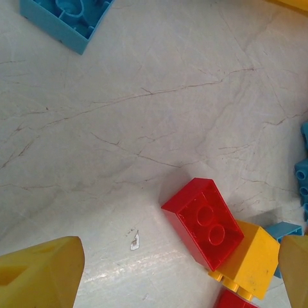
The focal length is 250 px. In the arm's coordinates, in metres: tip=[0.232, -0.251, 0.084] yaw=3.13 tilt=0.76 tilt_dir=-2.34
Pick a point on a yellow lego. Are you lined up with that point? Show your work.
Yellow lego: at (249, 260)
Going straight down, the gripper lands at: (119, 221)
Offset right in the picture ≈ 0.074 m
Offset up in the picture ≈ -0.027 m
Picture right, in the arm's axes = (cos(yaw), sin(yaw)) = (cos(3.13), sin(3.13)) = (-1.000, 0.012)
Picture up, in the arm's axes = (-sin(yaw), cos(yaw)) = (-0.012, -1.000)
Move = offset right · picture right + offset up · picture up = 0.074 · (-1.000, 0.012) + (-0.027) · (-0.012, -1.000) = (-0.074, 0.028) m
New position = tip + move = (0.232, -0.251) + (-0.074, 0.028) = (0.158, -0.223) m
Distance to move = √((-0.074)² + 0.028²) = 0.079 m
Lined up (within 0.02 m)? 0.079 ≥ 0.02, so no
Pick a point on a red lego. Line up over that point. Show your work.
Red lego: at (203, 221)
Going straight down, the gripper lands at: (119, 221)
Offset right in the picture ≈ 0.045 m
Offset up in the picture ≈ -0.001 m
Picture right, in the arm's axes = (cos(yaw), sin(yaw)) = (cos(3.13), sin(3.13)) = (-1.000, 0.012)
Picture up, in the arm's axes = (-sin(yaw), cos(yaw)) = (-0.012, -1.000)
Move = offset right · picture right + offset up · picture up = 0.045 · (-1.000, 0.012) + (-0.001) · (-0.012, -1.000) = (-0.045, 0.002) m
New position = tip + move = (0.232, -0.251) + (-0.045, 0.002) = (0.187, -0.249) m
Distance to move = √((-0.045)² + 0.002²) = 0.045 m
Already lined up (within 0.02 m)? 0.045 ≥ 0.02, so no
